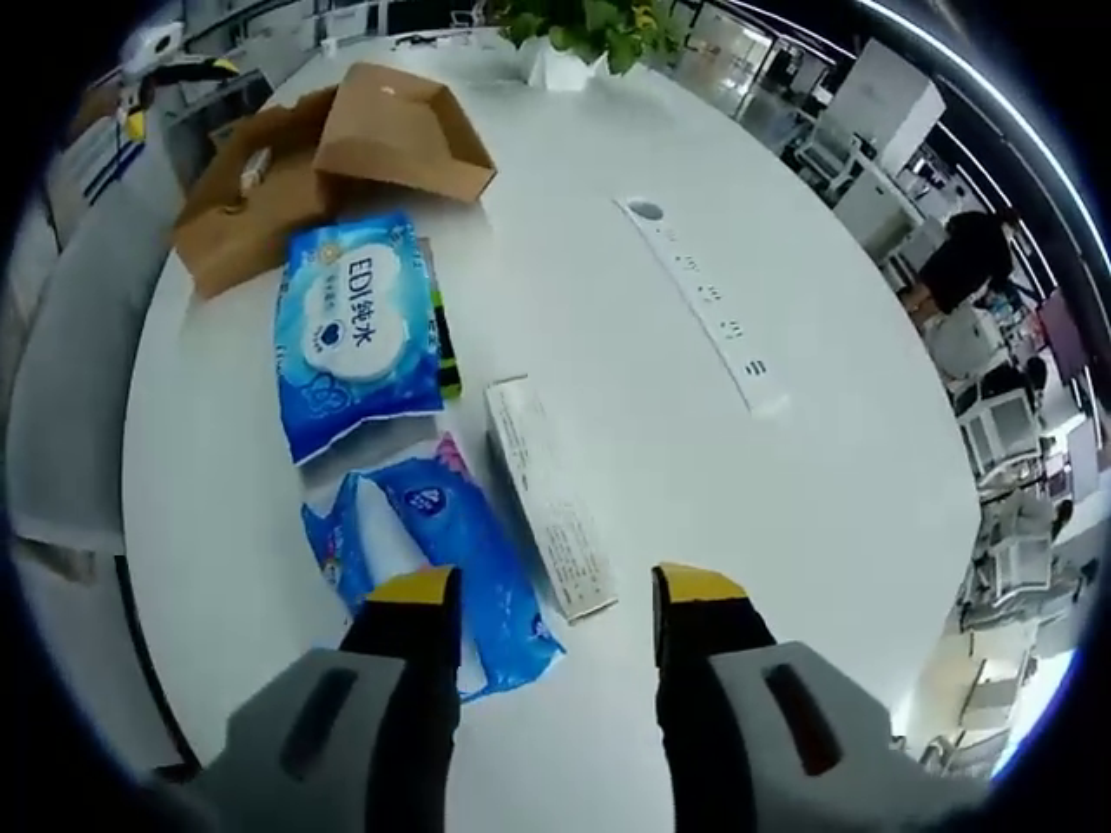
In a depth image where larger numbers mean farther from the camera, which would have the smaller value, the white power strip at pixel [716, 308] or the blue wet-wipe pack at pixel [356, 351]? the blue wet-wipe pack
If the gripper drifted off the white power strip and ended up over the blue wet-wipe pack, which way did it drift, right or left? left
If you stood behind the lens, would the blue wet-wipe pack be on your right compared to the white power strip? no
